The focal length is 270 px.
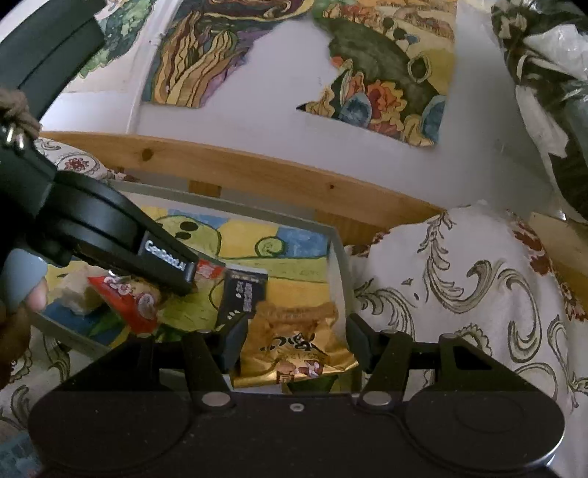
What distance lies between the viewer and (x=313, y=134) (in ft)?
1.346

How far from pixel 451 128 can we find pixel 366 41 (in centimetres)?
20.9

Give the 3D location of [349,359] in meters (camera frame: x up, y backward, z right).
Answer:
(-0.053, -0.128, 0.026)

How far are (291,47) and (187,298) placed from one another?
0.415 m

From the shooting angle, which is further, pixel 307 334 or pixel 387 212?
pixel 387 212

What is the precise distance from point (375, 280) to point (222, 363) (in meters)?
0.205

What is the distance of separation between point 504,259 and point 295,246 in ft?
0.783

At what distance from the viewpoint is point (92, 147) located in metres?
0.350

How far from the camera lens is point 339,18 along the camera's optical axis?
1.113 ft

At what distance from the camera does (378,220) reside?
374mm

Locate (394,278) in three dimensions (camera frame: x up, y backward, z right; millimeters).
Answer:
(-25, -258, 95)

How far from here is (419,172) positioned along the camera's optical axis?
0.418m

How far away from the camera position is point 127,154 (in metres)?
0.359

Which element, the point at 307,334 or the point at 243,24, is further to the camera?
the point at 243,24

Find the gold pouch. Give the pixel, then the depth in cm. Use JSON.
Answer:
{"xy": [294, 346], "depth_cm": 13.1}

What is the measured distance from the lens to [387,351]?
8.2 centimetres

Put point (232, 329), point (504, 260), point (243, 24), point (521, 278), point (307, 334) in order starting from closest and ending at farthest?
point (232, 329), point (307, 334), point (521, 278), point (504, 260), point (243, 24)

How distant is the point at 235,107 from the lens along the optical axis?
40.0cm
